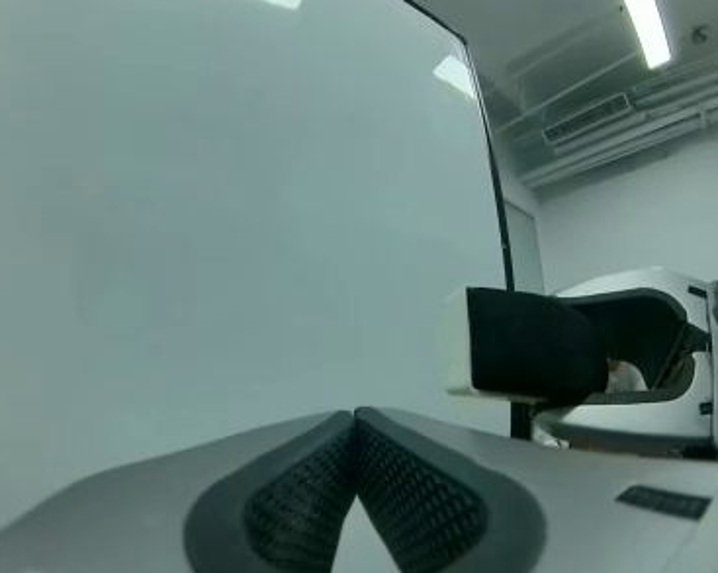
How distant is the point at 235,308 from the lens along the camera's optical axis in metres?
0.204

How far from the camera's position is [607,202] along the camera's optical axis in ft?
8.767

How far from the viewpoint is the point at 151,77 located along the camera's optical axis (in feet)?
0.594

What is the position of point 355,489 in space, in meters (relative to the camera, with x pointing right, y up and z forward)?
(-0.001, -0.079, 0.103)

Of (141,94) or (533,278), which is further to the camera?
(533,278)

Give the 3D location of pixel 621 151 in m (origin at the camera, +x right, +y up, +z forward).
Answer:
(2.726, 1.342, 2.276)

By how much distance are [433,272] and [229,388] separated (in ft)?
0.743

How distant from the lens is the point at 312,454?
81 millimetres

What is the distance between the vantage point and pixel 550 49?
198.4 cm

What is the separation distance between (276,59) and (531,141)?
12.917 ft

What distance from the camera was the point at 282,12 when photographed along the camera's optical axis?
25.9cm

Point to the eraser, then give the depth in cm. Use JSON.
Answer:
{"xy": [533, 347], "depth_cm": 12.7}

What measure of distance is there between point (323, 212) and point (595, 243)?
12.089ft

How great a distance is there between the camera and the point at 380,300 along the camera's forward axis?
0.893 feet

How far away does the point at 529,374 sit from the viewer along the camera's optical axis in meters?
0.122

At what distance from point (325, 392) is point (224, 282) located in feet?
0.381

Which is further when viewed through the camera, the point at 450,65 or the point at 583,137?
the point at 583,137

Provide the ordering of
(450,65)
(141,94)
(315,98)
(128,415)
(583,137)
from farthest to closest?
(583,137)
(450,65)
(315,98)
(141,94)
(128,415)
